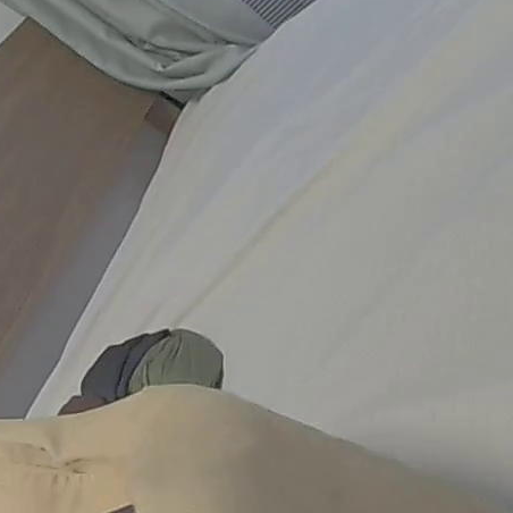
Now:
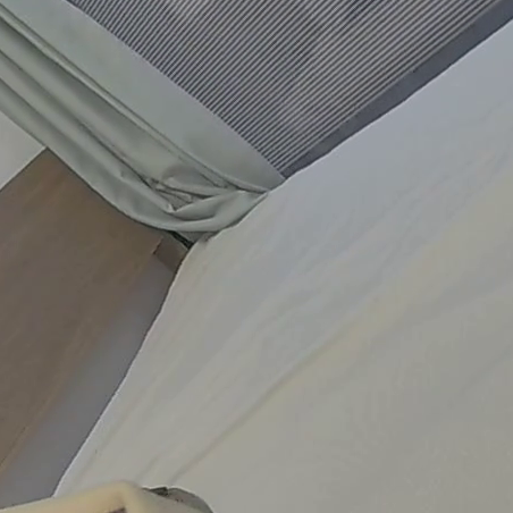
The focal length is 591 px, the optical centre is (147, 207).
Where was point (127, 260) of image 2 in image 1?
[119, 124]
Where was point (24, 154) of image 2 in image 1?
[5, 25]
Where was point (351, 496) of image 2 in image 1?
[357, 312]
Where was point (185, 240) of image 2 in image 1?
[177, 100]
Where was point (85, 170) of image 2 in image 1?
[70, 36]
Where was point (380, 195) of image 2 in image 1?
[374, 35]
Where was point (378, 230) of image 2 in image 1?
[373, 67]
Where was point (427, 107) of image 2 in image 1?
out of view
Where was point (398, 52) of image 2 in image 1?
out of view
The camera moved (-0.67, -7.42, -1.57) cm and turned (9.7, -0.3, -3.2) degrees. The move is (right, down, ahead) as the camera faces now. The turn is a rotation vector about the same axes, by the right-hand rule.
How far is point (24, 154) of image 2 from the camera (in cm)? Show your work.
In image 1: (5, 25)
Lens distortion: too large to triangulate
Depth: about 149.4 cm
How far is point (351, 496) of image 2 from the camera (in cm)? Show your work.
In image 1: (357, 312)
Lens distortion: too large to triangulate
Depth: about 46.3 cm
